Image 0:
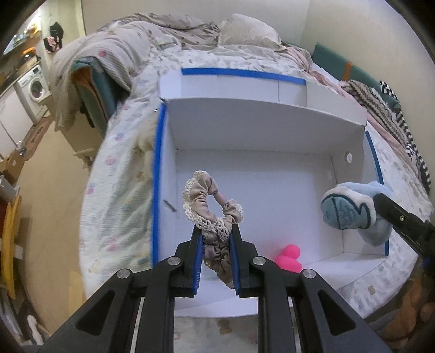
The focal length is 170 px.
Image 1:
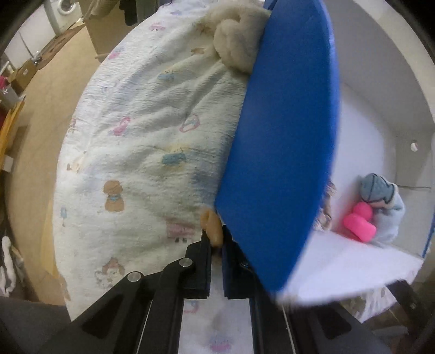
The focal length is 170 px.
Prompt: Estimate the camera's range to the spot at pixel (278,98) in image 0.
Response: Approximately 37.2 cm.

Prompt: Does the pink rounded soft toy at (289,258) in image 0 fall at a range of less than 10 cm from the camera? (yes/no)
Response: No.

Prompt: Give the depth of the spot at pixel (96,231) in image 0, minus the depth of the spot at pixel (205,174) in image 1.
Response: 10.1 cm.

